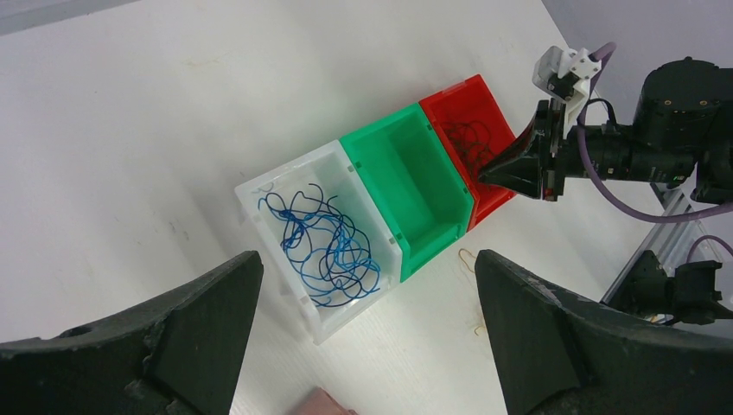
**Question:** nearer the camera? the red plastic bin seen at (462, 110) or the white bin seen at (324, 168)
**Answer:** The white bin sits closer.

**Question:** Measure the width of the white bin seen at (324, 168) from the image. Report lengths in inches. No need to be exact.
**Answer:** About 5 inches across.

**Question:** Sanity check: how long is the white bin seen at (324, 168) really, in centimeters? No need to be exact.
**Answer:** 18 centimeters.

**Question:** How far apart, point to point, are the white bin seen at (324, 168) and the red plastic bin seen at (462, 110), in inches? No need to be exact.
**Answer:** Somewhere around 9 inches.

